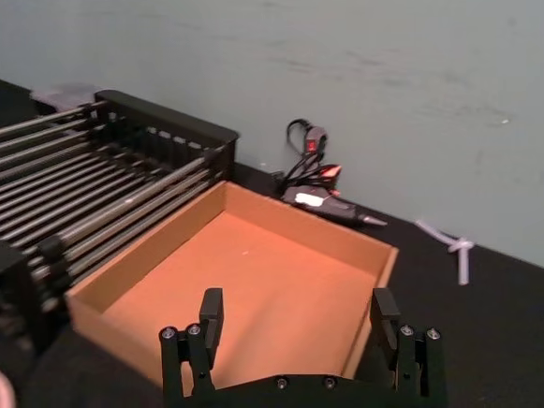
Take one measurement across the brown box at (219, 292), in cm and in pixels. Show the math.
Actual size ~ 20.2 cm
Edges: (119, 254), (362, 347)
Apparent size = sqrt((362 - 119)**2 + (347 - 254)**2) = 260 px
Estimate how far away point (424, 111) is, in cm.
39.9
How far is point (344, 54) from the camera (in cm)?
41.1
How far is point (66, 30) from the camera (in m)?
0.597
